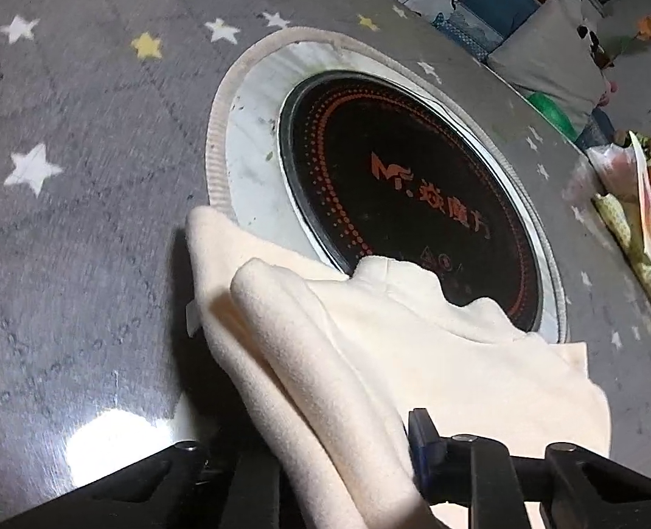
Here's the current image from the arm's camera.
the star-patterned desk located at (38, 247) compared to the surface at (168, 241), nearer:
star-patterned desk located at (38, 247)
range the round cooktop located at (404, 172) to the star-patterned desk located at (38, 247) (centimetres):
23.0
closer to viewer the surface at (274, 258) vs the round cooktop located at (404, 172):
surface at (274, 258)
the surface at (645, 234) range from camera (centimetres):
52.2
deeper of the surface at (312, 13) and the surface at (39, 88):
surface at (312, 13)
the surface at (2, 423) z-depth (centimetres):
10.6
